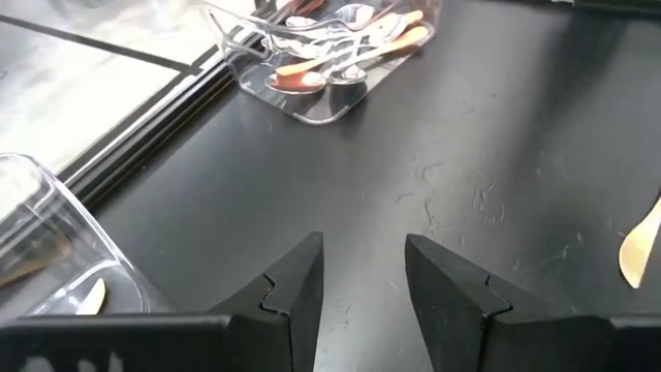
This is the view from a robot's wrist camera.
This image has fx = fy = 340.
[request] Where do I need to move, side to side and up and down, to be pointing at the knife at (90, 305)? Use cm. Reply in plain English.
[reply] The end effector points straight at the knife at (90, 305) after shifting 18.5 centimeters to the left and 10.4 centimeters down.
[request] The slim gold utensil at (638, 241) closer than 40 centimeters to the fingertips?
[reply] yes
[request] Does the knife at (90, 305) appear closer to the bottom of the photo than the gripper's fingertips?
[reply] Yes.
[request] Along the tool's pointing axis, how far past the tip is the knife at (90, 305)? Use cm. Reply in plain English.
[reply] Ignoring sideways offset, the knife at (90, 305) is ahead of the fingertips along the tool axis by 9.7 centimeters.
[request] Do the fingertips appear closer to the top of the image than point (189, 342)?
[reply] Yes.
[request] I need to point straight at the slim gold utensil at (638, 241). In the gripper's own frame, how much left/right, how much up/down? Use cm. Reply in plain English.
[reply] In the end effector's frame, pointing the fingers straight at the slim gold utensil at (638, 241) calls for a shift of 20.3 centimeters to the right and 5.8 centimeters down.
